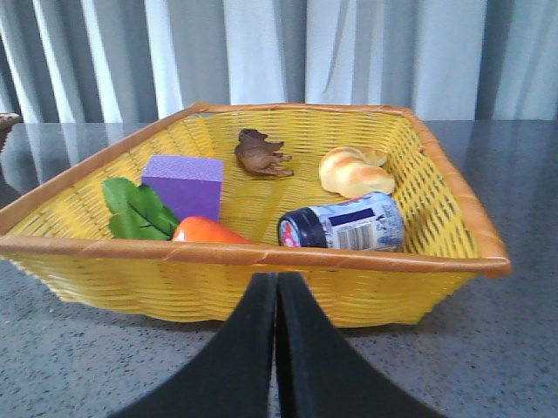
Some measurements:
Prompt: Quick one: depth of the spot at pixel [535, 343], in centimeters? Tell me briefly.
Response: Estimated at 25.5 centimetres.

Prompt: Between the spot at pixel [535, 343] and the spot at pixel [261, 87], how far is it, in centimeters? Tell me briefly.
Response: Somewhere around 58.0 centimetres.

Prompt: Find the distance between the spot at pixel [422, 195] and the spot at pixel [137, 72]. Use centimeters. Tell me briefly.
Response: They're about 60.0 centimetres apart.

Prompt: Based on this photo, what's the distance between the spot at pixel [425, 325] and the spot at pixel [474, 164], in centimeters? Tell me briefly.
Response: ~32.1 centimetres

Prompt: How much distance separates the camera from the spot at pixel [425, 325], in centimeters? Tell me briefly.
Response: I'd say 27.2 centimetres.

Prompt: Camera distance of the spot at pixel [261, 87], in centimeters? Tell me briefly.
Response: 73.3 centimetres, roughly.

